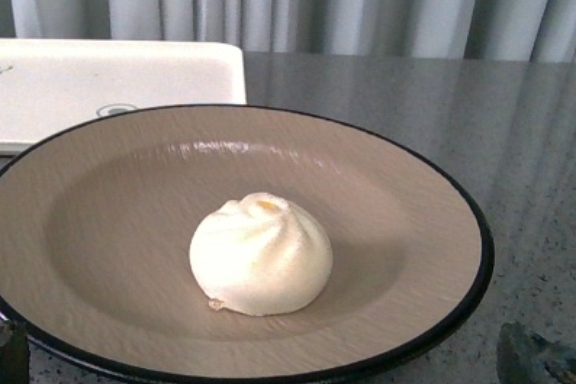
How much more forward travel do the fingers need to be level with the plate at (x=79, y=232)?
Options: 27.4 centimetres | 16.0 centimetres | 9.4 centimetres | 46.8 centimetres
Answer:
16.0 centimetres
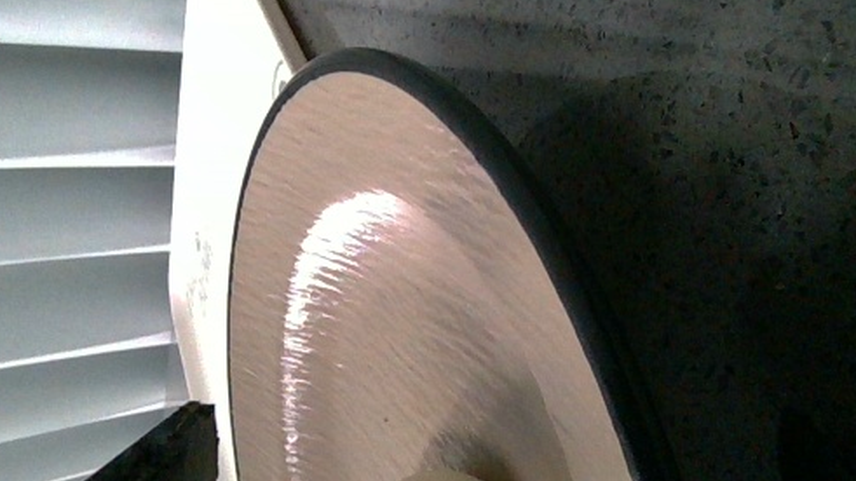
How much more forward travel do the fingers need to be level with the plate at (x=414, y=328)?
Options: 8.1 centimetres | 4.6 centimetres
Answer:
8.1 centimetres
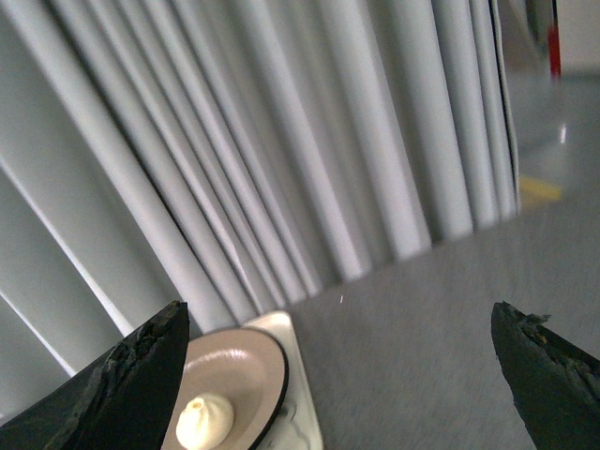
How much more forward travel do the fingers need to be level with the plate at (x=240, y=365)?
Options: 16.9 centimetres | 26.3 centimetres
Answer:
26.3 centimetres
